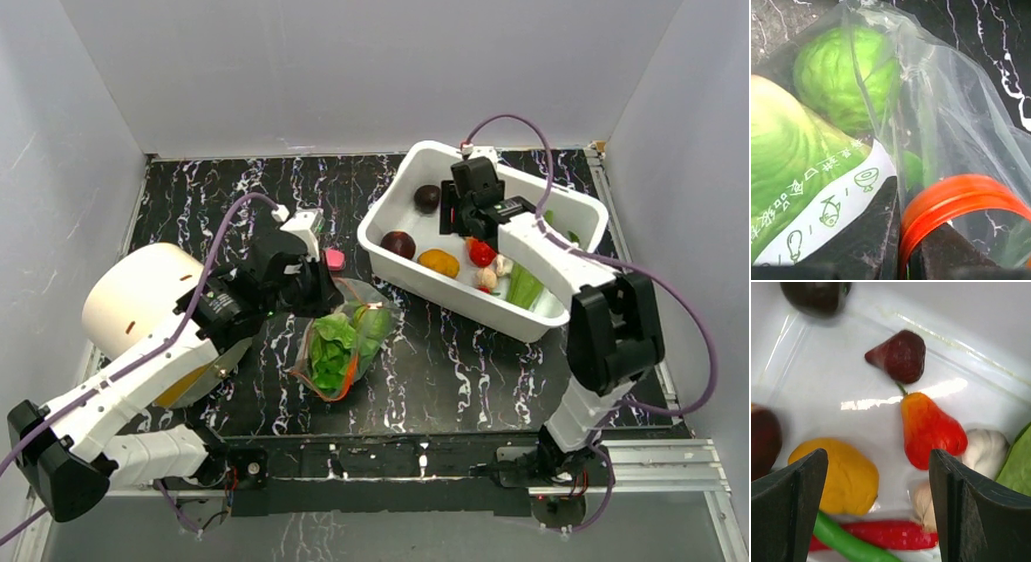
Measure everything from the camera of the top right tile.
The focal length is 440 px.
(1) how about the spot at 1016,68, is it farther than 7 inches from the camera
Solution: Yes
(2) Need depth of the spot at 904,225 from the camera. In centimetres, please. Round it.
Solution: Approx. 10 centimetres
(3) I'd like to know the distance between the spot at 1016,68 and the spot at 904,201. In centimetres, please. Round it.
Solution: Approx. 33 centimetres
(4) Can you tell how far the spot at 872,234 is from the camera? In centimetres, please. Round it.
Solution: Approx. 9 centimetres
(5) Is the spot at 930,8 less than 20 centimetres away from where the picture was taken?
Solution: No
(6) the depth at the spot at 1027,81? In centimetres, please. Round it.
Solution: Approx. 42 centimetres
